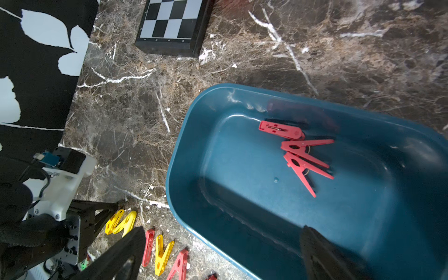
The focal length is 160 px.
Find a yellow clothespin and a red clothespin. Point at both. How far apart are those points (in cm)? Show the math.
Yellow clothespin: pixel (112, 222), depth ≈ 30.3 cm
Red clothespin: pixel (150, 232), depth ≈ 27.2 cm
Difference across the image ≈ 8.7 cm
Depth difference = 30.3 - 27.2 = 3.1 cm
Distance = √(difference across the image² + depth difference²) = √(8.7² + 3.1²) = 9.2 cm
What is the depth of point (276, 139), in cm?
21.4
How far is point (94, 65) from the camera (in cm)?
41.5
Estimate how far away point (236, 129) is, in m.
0.237
